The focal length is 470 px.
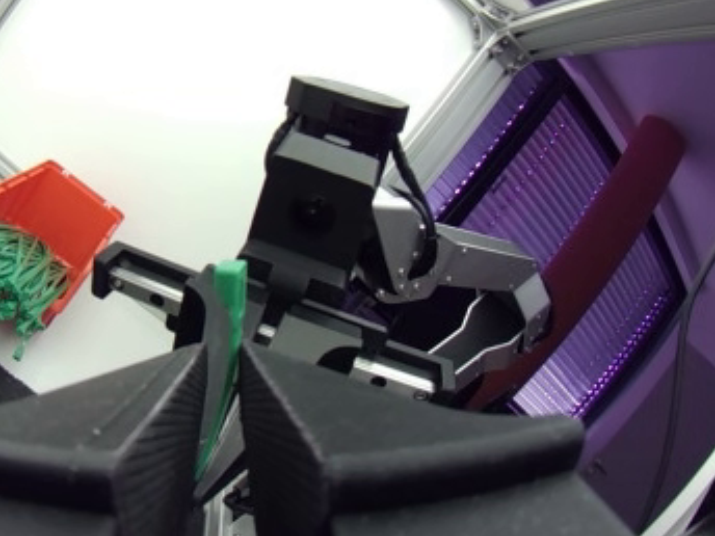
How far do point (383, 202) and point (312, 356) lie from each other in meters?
0.14

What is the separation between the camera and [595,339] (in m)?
3.20

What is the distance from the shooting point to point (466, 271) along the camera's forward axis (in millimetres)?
407

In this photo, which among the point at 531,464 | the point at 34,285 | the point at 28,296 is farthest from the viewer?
the point at 34,285

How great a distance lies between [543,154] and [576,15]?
7.701ft

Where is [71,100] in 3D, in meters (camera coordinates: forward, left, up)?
(0.629, 0.455, 0.275)

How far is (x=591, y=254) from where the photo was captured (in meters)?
2.31

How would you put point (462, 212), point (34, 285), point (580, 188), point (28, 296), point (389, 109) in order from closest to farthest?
point (389, 109)
point (28, 296)
point (34, 285)
point (462, 212)
point (580, 188)

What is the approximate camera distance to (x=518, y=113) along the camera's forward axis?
8.665 feet

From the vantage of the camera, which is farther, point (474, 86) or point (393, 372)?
point (474, 86)

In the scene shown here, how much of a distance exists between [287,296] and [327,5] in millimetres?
666

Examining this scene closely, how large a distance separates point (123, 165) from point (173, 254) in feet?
0.57

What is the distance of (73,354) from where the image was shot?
1.570 ft

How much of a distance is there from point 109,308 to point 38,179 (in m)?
0.22

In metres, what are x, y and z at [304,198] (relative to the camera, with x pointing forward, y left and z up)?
(0.182, 0.020, 0.027)

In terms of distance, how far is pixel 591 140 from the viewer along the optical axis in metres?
2.75

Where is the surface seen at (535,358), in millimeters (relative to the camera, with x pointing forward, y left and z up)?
(2253, -921, -456)

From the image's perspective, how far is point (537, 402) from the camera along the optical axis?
10.572 feet

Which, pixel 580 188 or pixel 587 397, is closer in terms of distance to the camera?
pixel 580 188

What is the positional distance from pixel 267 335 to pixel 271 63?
62.5cm

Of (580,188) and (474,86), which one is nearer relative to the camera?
(474,86)

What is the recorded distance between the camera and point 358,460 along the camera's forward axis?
4.1cm

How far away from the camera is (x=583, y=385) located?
332.6 cm
